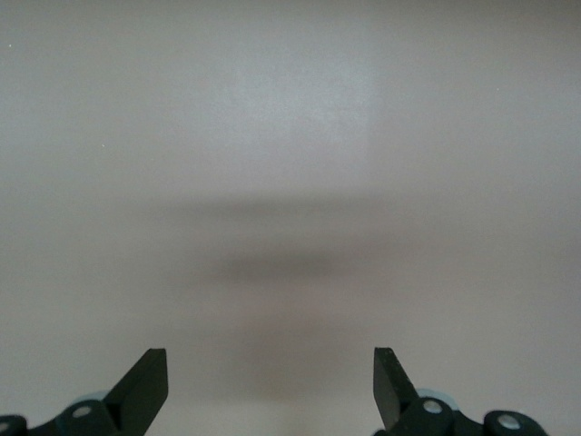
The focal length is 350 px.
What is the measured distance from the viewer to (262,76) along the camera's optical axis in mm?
484

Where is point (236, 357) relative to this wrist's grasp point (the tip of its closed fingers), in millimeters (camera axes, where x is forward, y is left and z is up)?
(413, 83, -160)

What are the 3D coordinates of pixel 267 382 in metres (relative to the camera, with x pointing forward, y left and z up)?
(0.588, 0.044, -0.270)

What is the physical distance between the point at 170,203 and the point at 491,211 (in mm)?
484

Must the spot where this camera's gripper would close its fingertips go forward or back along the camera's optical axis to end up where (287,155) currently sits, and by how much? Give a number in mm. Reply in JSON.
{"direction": "forward", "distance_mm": 344}

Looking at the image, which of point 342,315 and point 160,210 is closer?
point 160,210

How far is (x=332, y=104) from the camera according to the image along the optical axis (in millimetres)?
493

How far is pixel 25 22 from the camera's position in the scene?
0.464 m

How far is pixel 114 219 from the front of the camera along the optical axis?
524mm

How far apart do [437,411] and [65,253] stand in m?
0.583

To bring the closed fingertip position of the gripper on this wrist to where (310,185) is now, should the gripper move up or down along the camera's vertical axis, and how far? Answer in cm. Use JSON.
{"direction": "up", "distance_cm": 11.5}

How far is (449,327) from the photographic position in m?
0.571

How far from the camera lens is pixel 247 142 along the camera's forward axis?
50.3 cm

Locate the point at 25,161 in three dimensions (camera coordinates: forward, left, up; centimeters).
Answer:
(50.3, 38.6, 8.8)

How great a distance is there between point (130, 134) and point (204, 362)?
37.5 cm

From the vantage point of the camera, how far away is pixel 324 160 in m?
0.510

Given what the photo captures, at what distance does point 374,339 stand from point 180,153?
0.420 metres

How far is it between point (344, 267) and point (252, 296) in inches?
5.95

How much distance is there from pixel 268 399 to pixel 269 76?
20.21 inches

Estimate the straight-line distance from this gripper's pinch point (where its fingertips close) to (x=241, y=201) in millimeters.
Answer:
376

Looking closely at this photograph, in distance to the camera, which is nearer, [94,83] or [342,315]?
[94,83]

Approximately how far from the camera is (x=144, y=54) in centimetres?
47.5

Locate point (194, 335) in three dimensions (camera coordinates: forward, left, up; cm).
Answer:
(56.8, 16.0, -18.4)

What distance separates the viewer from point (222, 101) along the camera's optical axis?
0.490m

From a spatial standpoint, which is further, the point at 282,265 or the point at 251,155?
the point at 282,265
